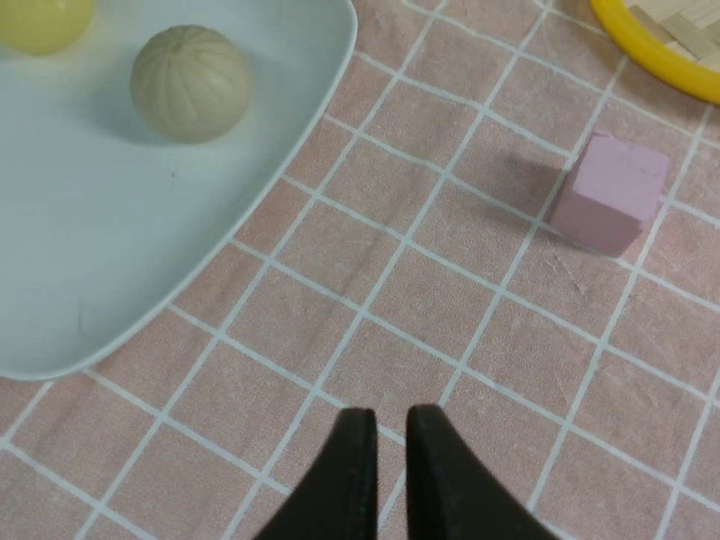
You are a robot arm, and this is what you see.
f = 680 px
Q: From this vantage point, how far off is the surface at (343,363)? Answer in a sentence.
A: The surface at (343,363) lies at roughly 11.4 inches from the camera.
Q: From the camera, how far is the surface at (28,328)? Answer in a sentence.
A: Measured from the camera, the surface at (28,328) is 11.4 inches away.
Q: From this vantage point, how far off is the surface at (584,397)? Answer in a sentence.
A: The surface at (584,397) sits 11.2 inches from the camera.
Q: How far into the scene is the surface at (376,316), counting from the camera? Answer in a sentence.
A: The estimated depth of the surface at (376,316) from the camera is 11.7 inches.
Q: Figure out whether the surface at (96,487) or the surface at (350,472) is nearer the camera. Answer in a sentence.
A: Between the surface at (96,487) and the surface at (350,472), the nearer to the camera turns out to be the surface at (350,472).
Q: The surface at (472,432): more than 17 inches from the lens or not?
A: No
